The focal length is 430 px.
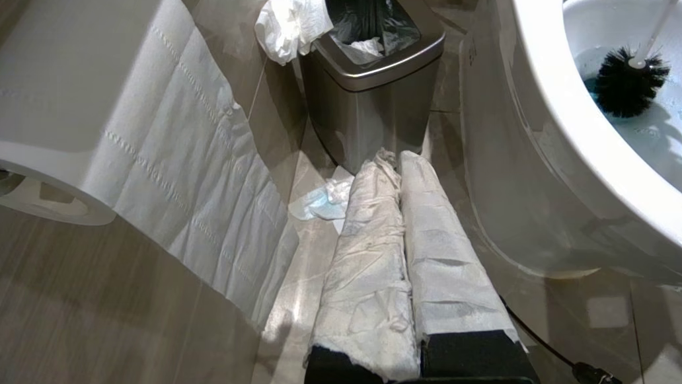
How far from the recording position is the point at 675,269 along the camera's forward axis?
357 millimetres

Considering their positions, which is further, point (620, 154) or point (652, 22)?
point (652, 22)

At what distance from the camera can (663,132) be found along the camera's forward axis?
0.549 m

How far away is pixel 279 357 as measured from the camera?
67.4 centimetres

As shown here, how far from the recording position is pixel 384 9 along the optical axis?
26.28 inches

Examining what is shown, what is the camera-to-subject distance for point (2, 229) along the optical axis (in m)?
0.227

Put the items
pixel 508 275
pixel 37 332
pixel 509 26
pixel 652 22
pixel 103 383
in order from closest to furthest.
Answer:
pixel 37 332, pixel 103 383, pixel 509 26, pixel 652 22, pixel 508 275

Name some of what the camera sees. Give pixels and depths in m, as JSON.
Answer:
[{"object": "steel bin", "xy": [369, 48], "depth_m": 0.702}, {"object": "toilet brush", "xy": [632, 81], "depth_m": 0.542}]

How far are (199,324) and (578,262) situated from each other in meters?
0.561

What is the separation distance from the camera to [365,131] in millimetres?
681

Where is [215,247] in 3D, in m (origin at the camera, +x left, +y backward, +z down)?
(0.081, -0.272, 0.035)

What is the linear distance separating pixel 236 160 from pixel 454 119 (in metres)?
0.702

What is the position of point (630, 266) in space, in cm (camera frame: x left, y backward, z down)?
(-29.7, -42.7, 7.7)

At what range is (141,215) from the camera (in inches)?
7.36

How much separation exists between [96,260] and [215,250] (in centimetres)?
9.5

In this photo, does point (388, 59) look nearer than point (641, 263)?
No

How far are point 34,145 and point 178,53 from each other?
81 mm

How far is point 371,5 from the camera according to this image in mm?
684
